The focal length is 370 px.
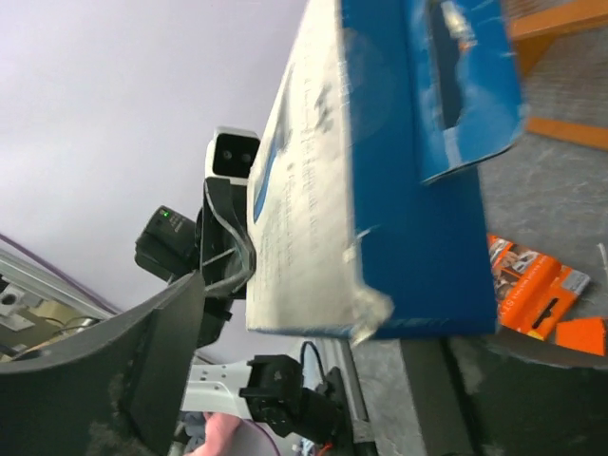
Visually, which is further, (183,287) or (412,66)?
(183,287)

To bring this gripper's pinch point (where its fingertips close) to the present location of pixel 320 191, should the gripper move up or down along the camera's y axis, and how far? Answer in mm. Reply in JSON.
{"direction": "up", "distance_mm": 30}

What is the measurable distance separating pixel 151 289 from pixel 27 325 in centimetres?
27.1

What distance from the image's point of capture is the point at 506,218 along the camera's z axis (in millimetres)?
475

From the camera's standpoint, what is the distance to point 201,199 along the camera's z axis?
0.739 meters

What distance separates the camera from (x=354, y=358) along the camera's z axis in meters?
0.610

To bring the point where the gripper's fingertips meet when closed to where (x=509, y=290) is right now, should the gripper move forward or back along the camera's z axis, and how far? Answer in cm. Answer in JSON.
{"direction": "forward", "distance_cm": 22.5}

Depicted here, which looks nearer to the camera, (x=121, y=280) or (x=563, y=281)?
(x=563, y=281)

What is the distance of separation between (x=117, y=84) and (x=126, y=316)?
69.3cm

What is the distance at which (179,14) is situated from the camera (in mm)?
626

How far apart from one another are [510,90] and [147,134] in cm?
72.4

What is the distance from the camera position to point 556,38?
1.966ft

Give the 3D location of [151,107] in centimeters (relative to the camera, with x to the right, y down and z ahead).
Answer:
(-27.6, -22.2, 67.7)

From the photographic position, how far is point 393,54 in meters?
0.085

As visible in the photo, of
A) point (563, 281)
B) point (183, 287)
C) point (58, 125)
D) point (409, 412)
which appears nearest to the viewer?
point (183, 287)

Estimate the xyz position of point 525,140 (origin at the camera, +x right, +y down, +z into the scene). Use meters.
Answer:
(0.323, -0.128, 0.531)

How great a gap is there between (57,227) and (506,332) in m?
0.873

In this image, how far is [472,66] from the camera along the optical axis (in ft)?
0.236

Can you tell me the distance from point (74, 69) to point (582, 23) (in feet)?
2.408

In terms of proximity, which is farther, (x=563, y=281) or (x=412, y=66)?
(x=563, y=281)

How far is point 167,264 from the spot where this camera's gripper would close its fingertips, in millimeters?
267

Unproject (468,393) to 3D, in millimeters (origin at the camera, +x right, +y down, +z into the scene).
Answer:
(36, 36, 80)

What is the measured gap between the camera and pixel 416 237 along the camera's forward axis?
0.075m

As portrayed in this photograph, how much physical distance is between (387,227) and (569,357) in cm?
3.9

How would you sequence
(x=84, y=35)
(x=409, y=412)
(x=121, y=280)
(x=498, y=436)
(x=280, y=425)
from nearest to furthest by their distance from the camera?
(x=498, y=436)
(x=409, y=412)
(x=280, y=425)
(x=84, y=35)
(x=121, y=280)

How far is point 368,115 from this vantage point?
0.080 m

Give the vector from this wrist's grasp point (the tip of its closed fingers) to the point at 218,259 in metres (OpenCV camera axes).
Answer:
(-0.061, 0.003, 0.132)
